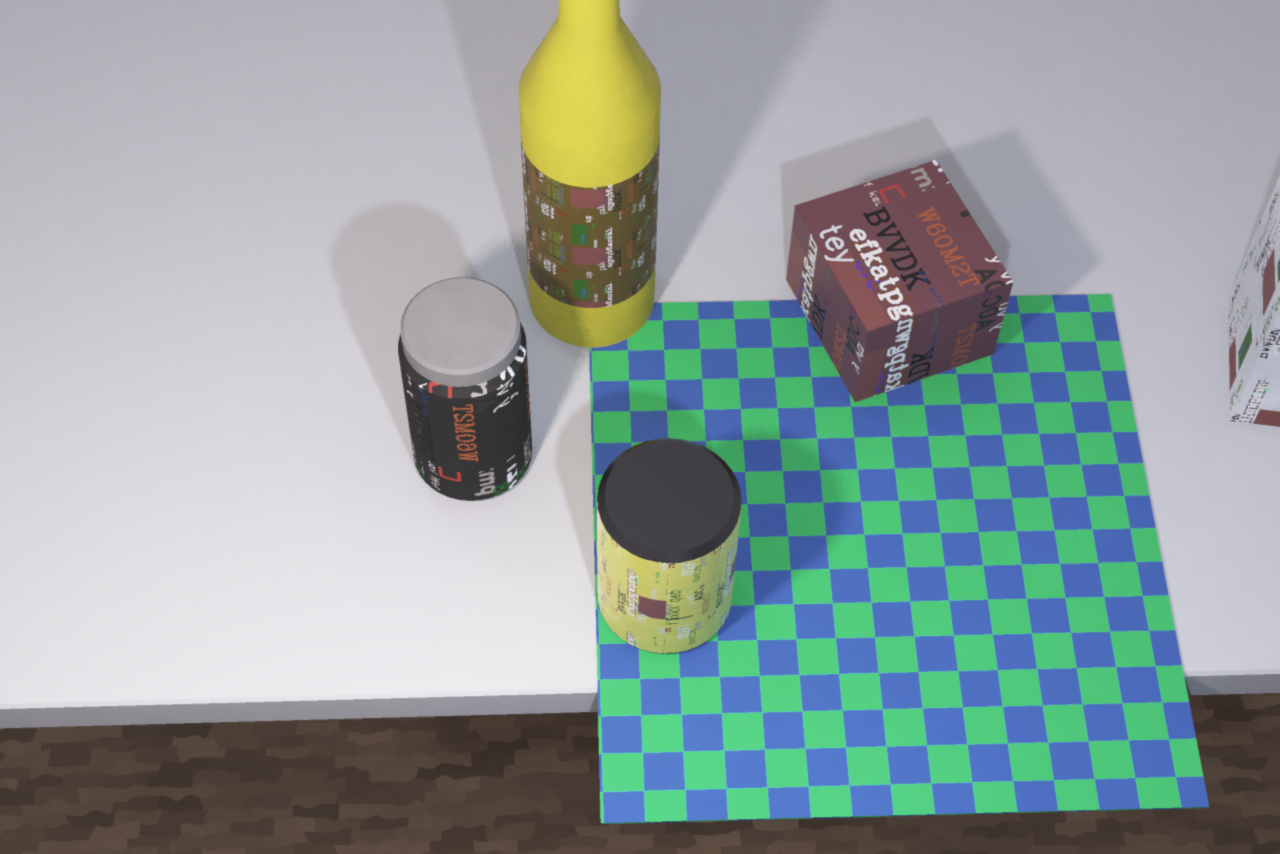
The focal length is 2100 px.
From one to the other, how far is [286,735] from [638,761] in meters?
1.07

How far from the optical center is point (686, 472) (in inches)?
42.51

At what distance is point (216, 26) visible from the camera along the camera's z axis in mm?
1393

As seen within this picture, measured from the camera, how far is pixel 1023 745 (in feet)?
3.67

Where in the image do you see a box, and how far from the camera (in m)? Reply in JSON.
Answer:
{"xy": [897, 280], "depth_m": 1.193}

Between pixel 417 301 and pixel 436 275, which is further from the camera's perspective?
pixel 436 275

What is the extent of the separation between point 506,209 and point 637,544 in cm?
33.2

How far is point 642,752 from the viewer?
1.11m

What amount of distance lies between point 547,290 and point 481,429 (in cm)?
12.6

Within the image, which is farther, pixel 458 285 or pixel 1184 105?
pixel 1184 105

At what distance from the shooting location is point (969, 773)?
111.0 cm

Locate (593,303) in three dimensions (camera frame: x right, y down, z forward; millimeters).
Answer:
(-27, -72, 1218)

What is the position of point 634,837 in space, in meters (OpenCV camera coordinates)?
(-0.005, 0.402, 2.059)

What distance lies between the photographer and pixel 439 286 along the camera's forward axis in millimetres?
1118

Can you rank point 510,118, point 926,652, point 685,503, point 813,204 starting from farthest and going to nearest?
1. point 510,118
2. point 813,204
3. point 926,652
4. point 685,503

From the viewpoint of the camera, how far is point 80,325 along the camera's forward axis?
1.26 m

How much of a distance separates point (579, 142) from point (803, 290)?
0.22m

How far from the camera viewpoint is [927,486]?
1.21 meters
